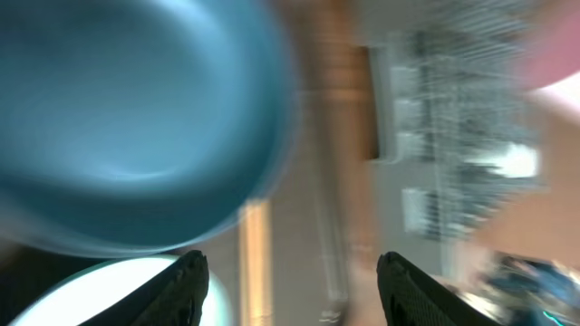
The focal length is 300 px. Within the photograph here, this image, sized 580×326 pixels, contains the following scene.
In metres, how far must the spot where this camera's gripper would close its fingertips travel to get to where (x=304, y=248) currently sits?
0.237

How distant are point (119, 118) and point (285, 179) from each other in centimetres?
16.1

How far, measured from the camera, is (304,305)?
12.72 inches

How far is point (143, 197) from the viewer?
209 millimetres

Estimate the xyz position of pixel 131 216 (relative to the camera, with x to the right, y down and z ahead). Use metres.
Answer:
(-0.105, 0.035, 0.192)

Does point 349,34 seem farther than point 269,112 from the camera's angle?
Yes

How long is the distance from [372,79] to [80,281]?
35.3cm

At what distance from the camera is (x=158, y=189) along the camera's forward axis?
216 mm

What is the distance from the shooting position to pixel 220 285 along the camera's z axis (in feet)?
0.843

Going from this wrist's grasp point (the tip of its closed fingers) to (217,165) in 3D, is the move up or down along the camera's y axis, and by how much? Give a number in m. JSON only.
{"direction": "up", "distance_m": 0.032}

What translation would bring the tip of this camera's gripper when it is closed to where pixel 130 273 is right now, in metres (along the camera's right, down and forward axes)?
(-0.097, 0.033, 0.082)

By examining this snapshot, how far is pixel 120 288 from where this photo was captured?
187 mm

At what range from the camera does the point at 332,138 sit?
356mm

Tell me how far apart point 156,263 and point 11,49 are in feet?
0.477

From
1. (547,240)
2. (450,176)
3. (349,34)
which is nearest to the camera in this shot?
(450,176)

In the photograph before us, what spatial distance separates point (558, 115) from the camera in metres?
0.636

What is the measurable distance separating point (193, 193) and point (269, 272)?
0.398 ft

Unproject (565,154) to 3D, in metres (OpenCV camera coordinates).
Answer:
(0.602, -0.020, 0.642)

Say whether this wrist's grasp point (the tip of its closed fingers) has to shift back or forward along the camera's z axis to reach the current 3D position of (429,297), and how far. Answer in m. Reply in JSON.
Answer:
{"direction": "back", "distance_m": 0.029}

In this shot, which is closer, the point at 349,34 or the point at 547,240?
the point at 349,34

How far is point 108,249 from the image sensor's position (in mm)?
159

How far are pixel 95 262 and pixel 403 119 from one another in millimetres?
332

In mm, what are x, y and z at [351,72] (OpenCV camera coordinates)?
(76, -118, 381)

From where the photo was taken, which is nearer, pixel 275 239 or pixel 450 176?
pixel 275 239

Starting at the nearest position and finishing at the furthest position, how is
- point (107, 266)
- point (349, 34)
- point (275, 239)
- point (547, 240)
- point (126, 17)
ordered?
1. point (107, 266)
2. point (126, 17)
3. point (275, 239)
4. point (349, 34)
5. point (547, 240)

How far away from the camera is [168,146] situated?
8.80 inches

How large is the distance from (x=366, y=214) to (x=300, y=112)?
17.6 cm
